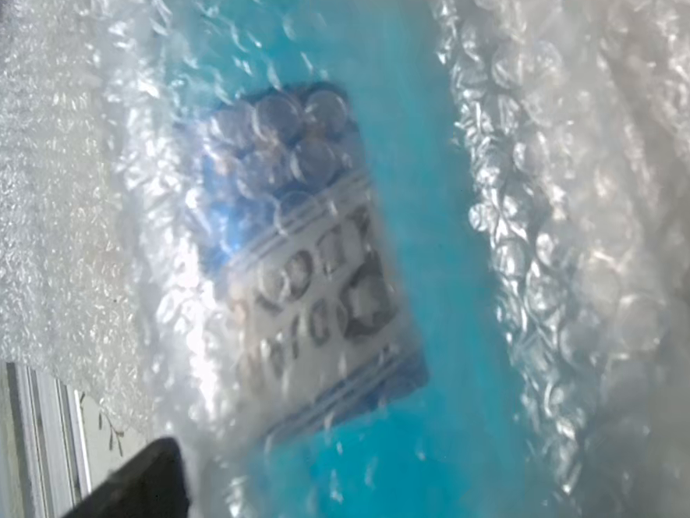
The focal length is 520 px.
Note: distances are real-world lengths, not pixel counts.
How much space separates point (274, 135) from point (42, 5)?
24.5 centimetres

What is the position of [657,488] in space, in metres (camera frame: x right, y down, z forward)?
(0.074, 0.051, 0.122)

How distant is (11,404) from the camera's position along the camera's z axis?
34.1 centimetres

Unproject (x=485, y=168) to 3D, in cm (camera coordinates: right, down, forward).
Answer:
(3.9, -2.3, 13.8)

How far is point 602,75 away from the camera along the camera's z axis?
0.115 m

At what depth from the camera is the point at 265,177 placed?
11.5 cm

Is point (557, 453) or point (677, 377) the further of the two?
point (557, 453)

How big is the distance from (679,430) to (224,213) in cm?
11.2

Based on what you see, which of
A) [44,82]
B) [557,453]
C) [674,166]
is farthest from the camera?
[44,82]

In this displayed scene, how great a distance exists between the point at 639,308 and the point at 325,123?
84 millimetres

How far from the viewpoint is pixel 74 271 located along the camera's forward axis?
28.9 cm

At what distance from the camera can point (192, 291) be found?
118 mm

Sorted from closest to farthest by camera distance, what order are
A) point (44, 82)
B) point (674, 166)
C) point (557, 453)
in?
1. point (674, 166)
2. point (557, 453)
3. point (44, 82)

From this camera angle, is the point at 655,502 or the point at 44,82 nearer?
the point at 655,502

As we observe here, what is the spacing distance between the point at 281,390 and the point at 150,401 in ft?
0.525

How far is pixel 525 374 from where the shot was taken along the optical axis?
0.457 ft

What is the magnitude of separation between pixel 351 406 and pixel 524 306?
0.176ft

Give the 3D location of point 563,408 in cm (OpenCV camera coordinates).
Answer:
(5.7, 3.6, 13.4)

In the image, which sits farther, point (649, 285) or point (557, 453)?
point (557, 453)

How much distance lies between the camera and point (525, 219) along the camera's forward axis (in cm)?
13.3

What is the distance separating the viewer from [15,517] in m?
0.346

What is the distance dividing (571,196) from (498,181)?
2.0 cm

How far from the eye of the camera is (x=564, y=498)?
0.137 metres
